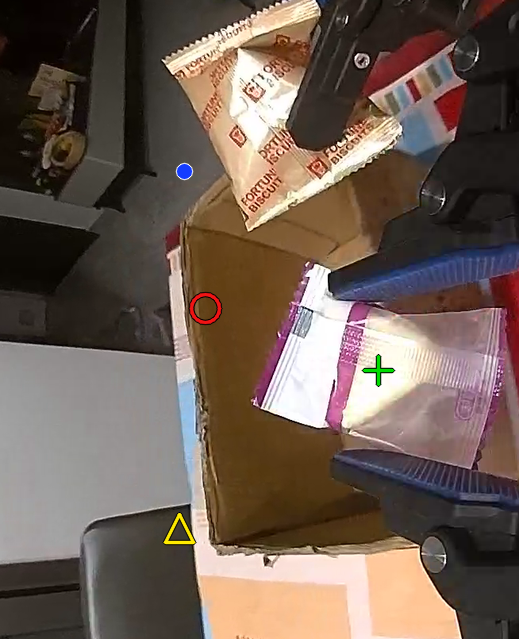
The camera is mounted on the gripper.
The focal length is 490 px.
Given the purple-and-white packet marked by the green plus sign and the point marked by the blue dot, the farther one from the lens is the point marked by the blue dot.
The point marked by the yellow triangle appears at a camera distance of 23.1 inches.
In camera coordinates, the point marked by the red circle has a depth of 13.3 inches.
